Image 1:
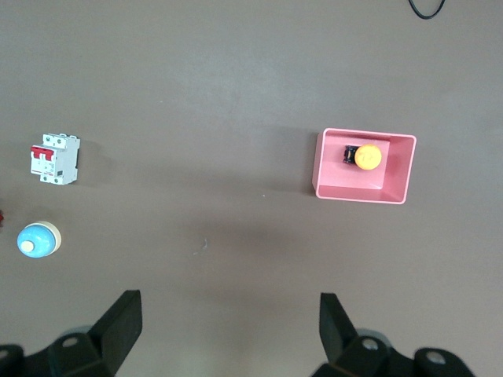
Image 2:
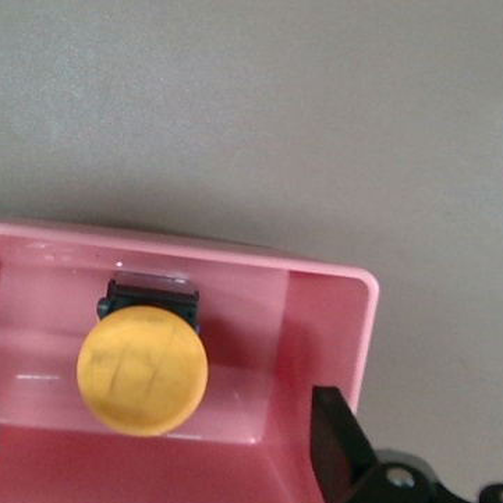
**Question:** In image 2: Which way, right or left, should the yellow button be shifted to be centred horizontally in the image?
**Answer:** Right.

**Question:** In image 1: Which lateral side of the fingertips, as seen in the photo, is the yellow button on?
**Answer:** Right.

